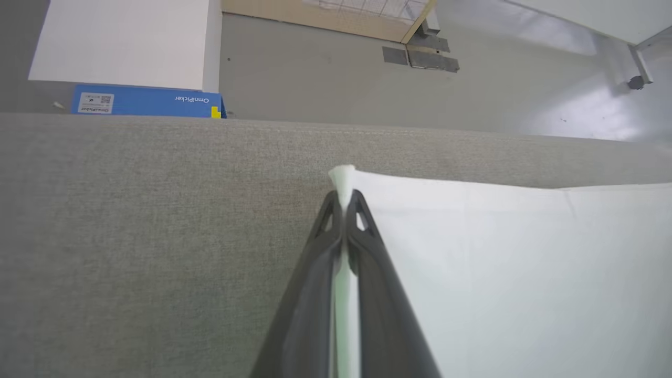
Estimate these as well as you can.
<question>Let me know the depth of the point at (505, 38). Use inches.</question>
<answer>30.0</answer>
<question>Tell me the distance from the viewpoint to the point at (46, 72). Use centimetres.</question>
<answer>31.0</answer>
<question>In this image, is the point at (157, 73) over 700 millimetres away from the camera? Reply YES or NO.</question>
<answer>NO.</answer>
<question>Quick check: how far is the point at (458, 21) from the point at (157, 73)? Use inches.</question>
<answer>29.3</answer>
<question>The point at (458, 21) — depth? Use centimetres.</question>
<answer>70.7</answer>
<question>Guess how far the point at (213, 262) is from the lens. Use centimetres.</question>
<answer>12.1</answer>
